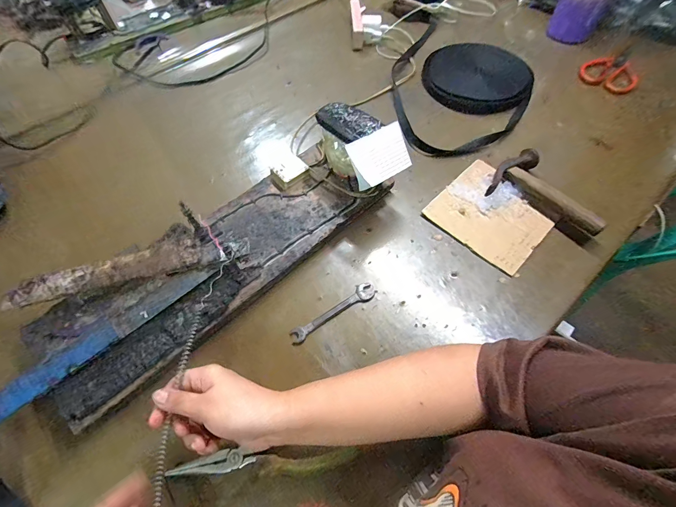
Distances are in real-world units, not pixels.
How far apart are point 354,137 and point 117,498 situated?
1.433 ft

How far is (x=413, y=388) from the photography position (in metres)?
0.296

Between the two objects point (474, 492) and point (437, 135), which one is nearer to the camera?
point (474, 492)

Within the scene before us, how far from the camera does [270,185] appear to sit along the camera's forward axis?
51.7 centimetres

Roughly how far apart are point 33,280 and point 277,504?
1.215 ft

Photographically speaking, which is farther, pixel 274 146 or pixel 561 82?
pixel 561 82

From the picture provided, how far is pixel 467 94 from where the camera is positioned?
25.16 inches

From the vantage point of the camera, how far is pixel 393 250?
485 mm

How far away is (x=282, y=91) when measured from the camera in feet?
2.240

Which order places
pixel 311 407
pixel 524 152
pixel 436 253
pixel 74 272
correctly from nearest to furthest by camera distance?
pixel 311 407 → pixel 74 272 → pixel 436 253 → pixel 524 152

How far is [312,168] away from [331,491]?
1.385ft

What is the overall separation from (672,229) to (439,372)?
929 millimetres

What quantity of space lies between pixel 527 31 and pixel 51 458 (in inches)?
47.18

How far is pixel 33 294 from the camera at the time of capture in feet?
1.225

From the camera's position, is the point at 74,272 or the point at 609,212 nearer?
the point at 74,272

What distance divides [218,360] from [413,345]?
9.38 inches

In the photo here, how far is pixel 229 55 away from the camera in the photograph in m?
0.728

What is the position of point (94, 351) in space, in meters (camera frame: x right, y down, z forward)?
(-0.261, 0.105, 0.356)

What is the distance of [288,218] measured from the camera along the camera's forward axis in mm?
486

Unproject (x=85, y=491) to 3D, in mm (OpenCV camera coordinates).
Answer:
(-266, 251, 350)

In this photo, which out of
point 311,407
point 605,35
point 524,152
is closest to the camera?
point 311,407

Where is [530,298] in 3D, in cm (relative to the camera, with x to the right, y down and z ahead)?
(25.9, 6.1, 44.7)

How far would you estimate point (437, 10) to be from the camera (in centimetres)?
76.0
